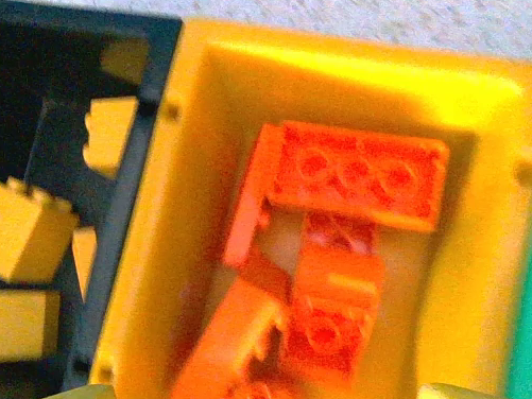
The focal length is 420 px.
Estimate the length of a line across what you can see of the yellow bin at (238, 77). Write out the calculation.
Physical size ≈ 11.9 cm
Edge pixels: (127, 237), (515, 311)
Apparent size = √((515 - 127)² + (311 - 237)²) = 395 px
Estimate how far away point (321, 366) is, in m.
0.170
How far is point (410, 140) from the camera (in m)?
0.157
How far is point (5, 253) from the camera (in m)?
0.194
